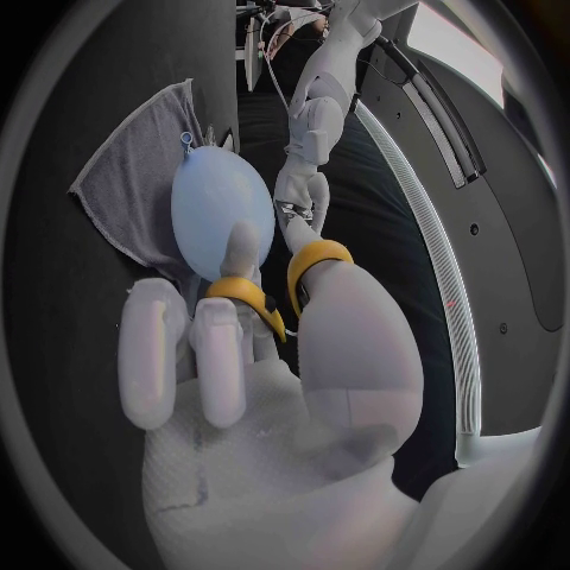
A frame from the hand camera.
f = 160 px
more distant: point (x=197, y=183) or point (x=404, y=145)	point (x=404, y=145)
point (x=252, y=144) observed depth	1.219 m
true distance point (x=355, y=225) to point (x=404, y=145)	1.262 m
point (x=166, y=143) vs point (x=415, y=295) closest	point (x=166, y=143)
point (x=413, y=227) range from camera	1.188 m
point (x=355, y=225) camera distance	1.041 m
line length point (x=166, y=143) to point (x=252, y=144)	1.337 m
